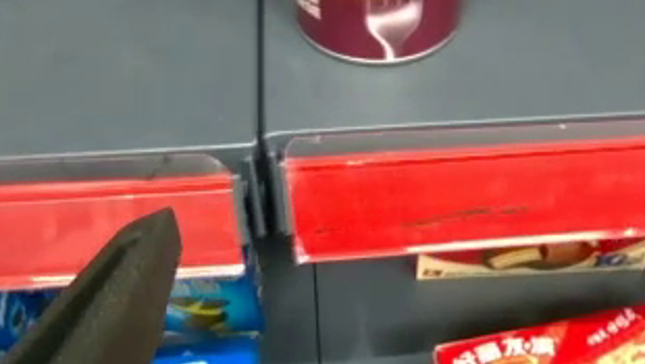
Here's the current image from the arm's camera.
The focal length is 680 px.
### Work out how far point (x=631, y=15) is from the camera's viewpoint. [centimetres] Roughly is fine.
26 cm

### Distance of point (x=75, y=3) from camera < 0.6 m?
yes

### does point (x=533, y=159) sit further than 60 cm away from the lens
no

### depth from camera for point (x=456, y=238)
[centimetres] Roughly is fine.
24 cm

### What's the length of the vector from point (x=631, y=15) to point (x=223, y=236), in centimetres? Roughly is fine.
18 cm

